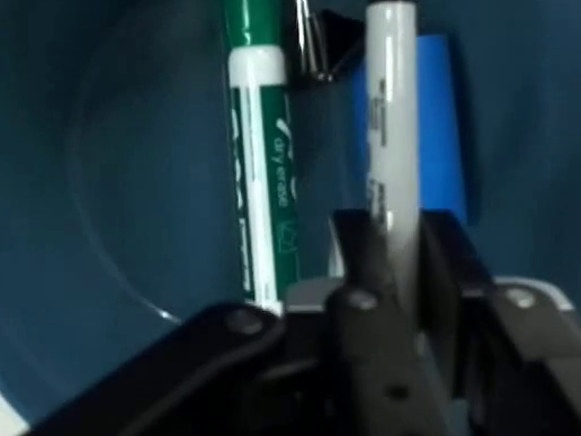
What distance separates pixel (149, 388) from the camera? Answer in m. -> 0.105 m
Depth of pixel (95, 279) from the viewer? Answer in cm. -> 23.3 cm
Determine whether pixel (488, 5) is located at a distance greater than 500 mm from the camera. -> no
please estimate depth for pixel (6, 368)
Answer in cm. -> 18.7 cm
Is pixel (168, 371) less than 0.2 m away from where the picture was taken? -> yes
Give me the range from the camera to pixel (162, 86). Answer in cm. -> 23.6 cm
